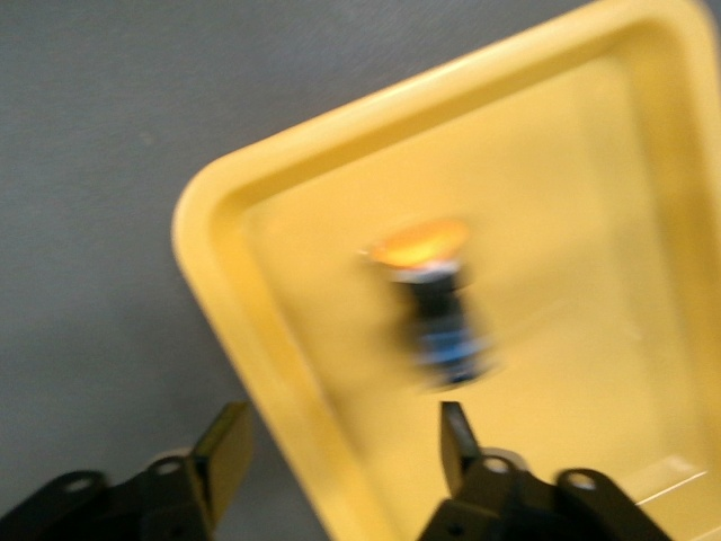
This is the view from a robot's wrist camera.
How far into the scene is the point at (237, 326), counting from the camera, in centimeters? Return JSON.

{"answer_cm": 20.3}

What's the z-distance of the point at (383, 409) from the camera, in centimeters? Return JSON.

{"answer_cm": 25.7}

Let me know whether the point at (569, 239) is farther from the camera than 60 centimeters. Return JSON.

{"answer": false}

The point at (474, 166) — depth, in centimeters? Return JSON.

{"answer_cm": 22.9}

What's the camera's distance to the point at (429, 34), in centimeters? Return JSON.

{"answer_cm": 21.3}

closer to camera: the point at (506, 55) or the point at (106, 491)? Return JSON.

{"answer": "point at (106, 491)"}

